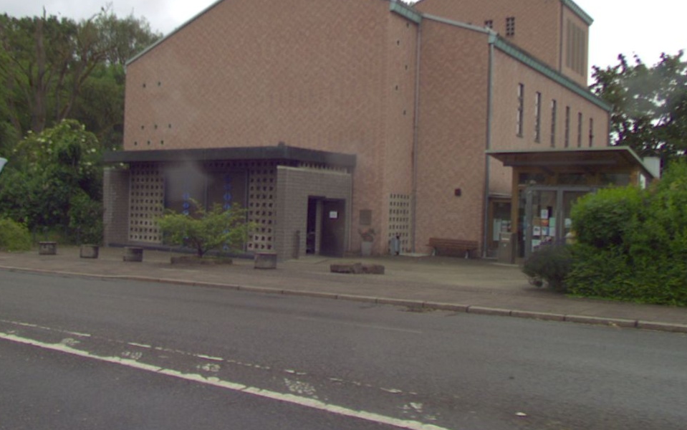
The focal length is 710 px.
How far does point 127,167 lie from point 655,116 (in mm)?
41424

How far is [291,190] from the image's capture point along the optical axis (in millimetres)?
24910

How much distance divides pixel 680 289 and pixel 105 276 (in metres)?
12.5

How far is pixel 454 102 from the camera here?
96.2 feet

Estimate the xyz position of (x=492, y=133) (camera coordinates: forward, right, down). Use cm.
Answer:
(2943, 582, -315)

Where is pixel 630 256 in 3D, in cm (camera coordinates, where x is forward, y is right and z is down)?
(1400, 520, 74)

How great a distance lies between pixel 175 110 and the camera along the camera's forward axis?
1329 inches

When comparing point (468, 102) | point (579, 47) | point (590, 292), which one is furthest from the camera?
point (579, 47)

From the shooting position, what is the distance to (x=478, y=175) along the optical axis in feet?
94.5

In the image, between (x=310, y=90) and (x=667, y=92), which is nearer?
(x=310, y=90)

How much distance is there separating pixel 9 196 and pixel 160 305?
73.1 ft

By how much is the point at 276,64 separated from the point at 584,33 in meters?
31.3

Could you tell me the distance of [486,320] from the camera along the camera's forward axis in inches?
436

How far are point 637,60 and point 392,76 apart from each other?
120 feet

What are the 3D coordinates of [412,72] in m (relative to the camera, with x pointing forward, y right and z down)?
(30.00, 2.76, -5.71)

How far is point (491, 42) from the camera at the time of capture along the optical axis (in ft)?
94.4

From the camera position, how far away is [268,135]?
30877 mm

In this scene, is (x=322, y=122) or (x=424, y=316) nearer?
(x=424, y=316)

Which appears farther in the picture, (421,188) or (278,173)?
(421,188)

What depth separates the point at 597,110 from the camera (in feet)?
145

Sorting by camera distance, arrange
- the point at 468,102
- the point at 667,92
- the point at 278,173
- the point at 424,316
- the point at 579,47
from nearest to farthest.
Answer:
1. the point at 424,316
2. the point at 278,173
3. the point at 468,102
4. the point at 579,47
5. the point at 667,92

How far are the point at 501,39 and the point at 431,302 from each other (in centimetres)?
1917

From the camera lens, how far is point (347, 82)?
28.9m
